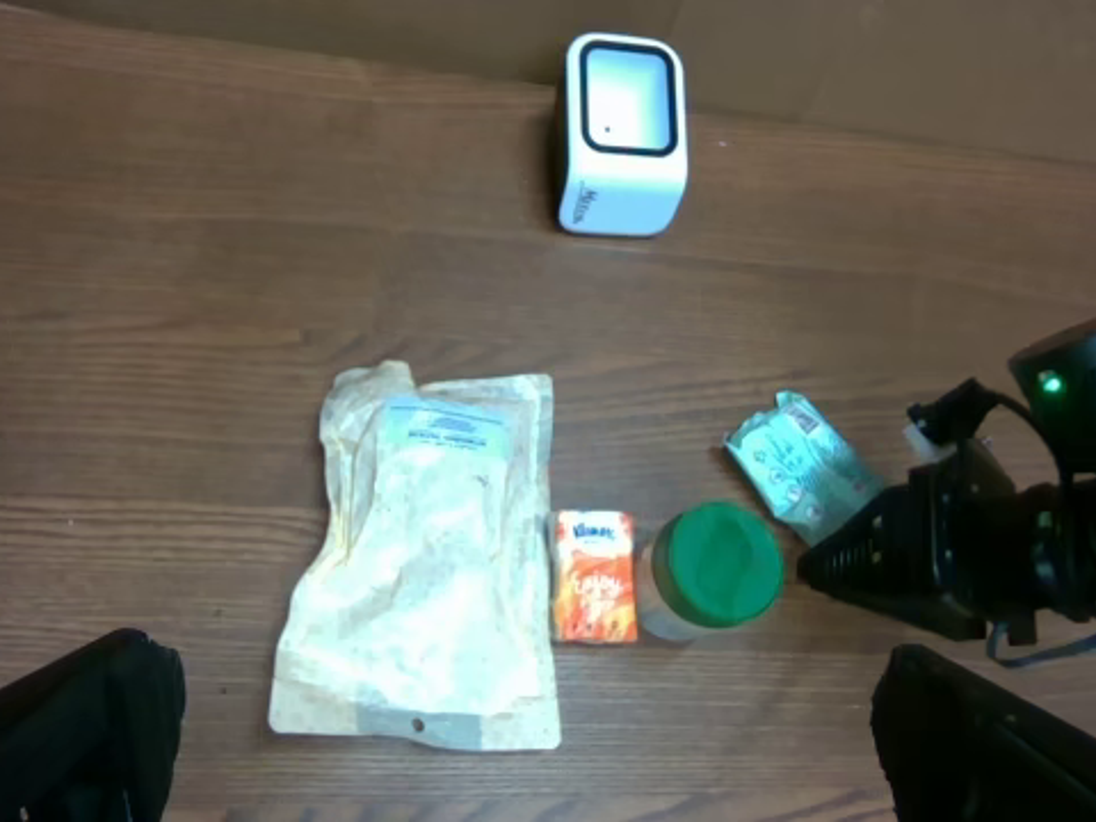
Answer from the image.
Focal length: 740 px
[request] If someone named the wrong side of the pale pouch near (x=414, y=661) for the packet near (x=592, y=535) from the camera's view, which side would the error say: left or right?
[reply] Left
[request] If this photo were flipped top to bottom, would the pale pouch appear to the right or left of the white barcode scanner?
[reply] Left
